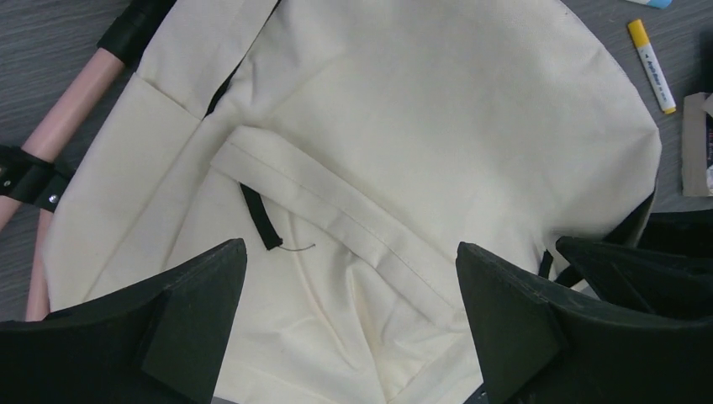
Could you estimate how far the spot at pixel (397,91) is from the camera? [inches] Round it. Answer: around 9 in
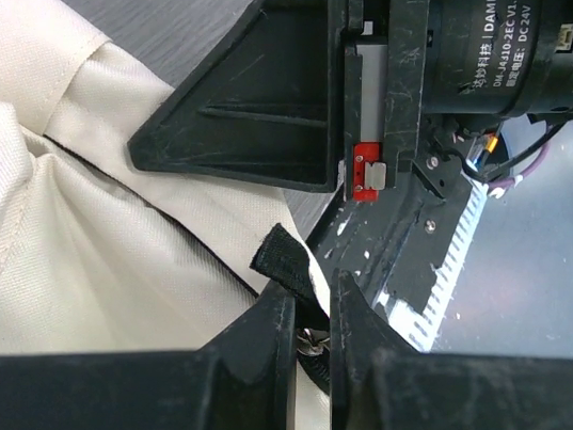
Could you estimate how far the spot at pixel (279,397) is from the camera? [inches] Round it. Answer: around 3 in
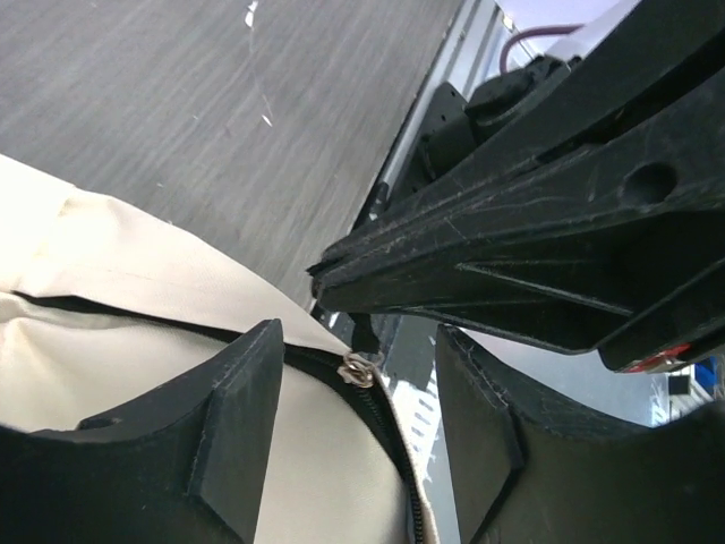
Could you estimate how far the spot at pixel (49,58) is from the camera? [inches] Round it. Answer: around 11 in
